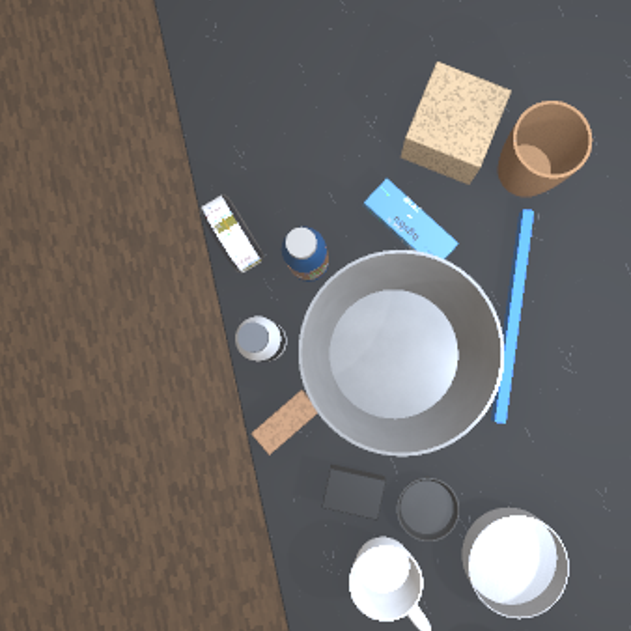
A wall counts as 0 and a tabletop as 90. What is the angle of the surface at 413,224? roughly 90 degrees
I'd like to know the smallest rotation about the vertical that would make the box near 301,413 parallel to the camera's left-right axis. roughly 41 degrees
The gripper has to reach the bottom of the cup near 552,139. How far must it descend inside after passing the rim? roughly 114 mm
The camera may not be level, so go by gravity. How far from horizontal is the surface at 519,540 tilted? roughly 0 degrees
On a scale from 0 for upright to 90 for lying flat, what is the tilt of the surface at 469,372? roughly 13 degrees
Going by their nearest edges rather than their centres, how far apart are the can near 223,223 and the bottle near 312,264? roughly 24 mm
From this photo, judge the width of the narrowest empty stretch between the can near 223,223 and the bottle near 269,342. roughly 55 mm
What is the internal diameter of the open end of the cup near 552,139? roughly 74 mm
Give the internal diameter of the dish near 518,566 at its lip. roughly 105 mm
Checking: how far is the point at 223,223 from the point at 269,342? roughly 138 mm
